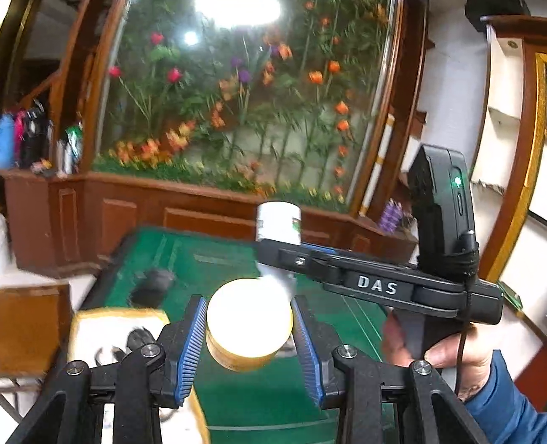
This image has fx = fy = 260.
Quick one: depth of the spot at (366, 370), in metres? Looks like 0.068 m.
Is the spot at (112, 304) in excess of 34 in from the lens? no
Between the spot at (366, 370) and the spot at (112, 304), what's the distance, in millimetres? They're about 563 mm apart.
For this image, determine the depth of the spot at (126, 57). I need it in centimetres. About 110.8 cm from the camera.
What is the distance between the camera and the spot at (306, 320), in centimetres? I'd say 10.0 cm.
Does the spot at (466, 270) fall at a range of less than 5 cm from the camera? no
